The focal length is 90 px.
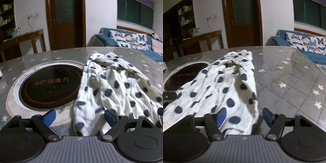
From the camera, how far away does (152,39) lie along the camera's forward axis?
74.44 inches

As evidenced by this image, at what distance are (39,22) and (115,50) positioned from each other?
1903 millimetres

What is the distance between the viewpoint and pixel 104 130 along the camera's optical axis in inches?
5.18

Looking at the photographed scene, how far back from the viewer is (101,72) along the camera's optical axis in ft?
0.865

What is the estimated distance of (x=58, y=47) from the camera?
2.210 meters

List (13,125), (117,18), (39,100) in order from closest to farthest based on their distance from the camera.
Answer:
(13,125) → (39,100) → (117,18)

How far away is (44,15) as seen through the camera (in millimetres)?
1520

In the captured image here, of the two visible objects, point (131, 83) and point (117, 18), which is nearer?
point (131, 83)

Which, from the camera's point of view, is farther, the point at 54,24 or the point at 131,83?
the point at 54,24

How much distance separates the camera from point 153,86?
21.5 cm

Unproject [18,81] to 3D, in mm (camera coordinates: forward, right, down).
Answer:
(294, -238, -4)

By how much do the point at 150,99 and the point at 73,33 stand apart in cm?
226.7

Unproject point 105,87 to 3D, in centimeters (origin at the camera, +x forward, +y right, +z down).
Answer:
(20.8, 5.5, 1.3)

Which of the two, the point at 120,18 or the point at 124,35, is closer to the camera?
the point at 124,35

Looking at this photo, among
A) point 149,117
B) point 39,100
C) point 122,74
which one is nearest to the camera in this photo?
point 149,117

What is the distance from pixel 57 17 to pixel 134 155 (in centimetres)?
243.2

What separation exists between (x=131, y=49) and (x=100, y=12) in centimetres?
171.0

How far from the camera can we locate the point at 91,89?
0.240 m

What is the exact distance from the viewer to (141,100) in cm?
20.2

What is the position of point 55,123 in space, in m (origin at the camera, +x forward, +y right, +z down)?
(0.170, -0.053, 0.083)

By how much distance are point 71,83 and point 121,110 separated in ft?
0.550

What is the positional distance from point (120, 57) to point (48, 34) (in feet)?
6.231

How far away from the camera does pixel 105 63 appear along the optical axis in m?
0.333
